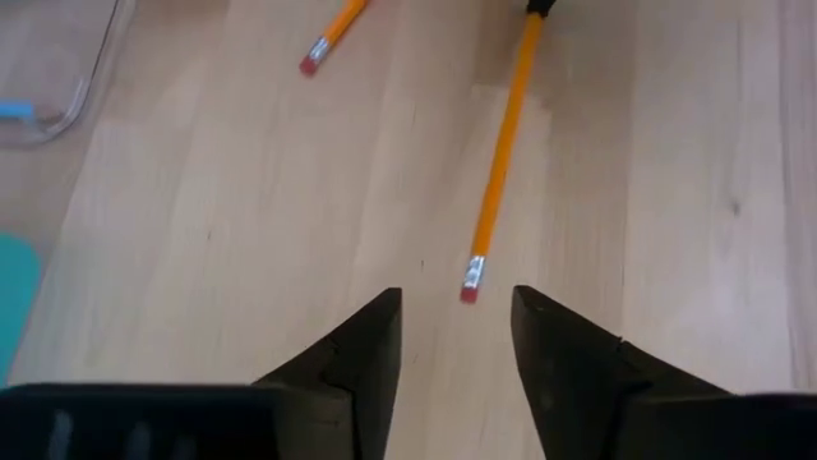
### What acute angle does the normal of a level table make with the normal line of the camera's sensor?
About 14°

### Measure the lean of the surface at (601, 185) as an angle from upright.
About 90°

